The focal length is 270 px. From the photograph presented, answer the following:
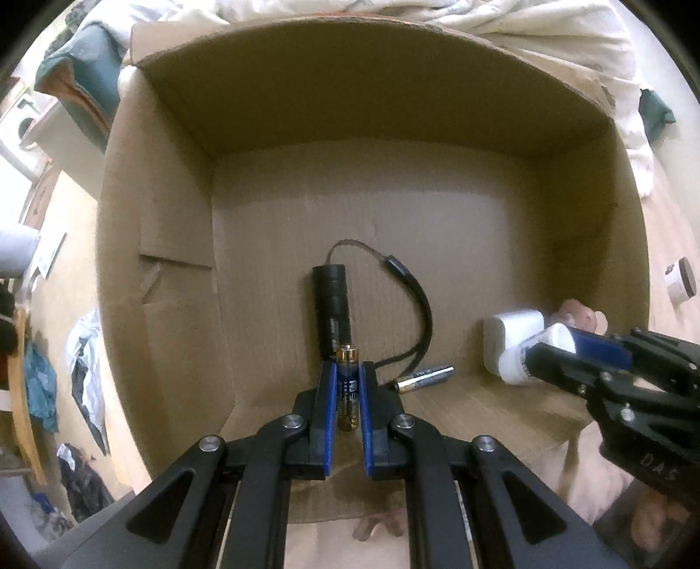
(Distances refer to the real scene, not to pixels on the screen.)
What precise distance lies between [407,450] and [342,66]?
0.153 metres

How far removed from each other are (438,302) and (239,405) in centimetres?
15.1

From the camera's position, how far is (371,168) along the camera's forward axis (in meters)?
0.167

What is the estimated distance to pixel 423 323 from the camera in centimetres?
17.5

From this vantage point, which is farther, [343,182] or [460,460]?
[343,182]

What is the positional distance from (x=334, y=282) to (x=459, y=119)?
0.441 feet

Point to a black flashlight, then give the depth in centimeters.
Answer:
(331,307), 15.2 centimeters

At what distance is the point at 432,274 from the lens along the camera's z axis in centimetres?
17.5

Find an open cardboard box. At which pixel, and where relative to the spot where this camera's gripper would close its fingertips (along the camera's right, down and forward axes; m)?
[394,197], offset (0.032, -0.101, 0.040)

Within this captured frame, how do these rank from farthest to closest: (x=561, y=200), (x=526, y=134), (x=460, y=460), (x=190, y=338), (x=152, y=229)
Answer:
1. (x=561, y=200)
2. (x=526, y=134)
3. (x=190, y=338)
4. (x=152, y=229)
5. (x=460, y=460)

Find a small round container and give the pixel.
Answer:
[680, 282]

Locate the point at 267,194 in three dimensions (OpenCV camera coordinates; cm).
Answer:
(-5.2, -6.7, 16.1)

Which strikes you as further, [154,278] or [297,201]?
[297,201]

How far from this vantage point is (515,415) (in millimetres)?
115

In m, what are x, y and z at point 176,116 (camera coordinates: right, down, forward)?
(-0.087, -0.093, 0.094)

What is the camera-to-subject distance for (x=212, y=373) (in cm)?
13.7

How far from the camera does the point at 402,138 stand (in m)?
0.165

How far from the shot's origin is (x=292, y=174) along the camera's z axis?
16.2 cm

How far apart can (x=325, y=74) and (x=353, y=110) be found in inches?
1.50

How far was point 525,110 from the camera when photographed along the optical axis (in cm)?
11.2
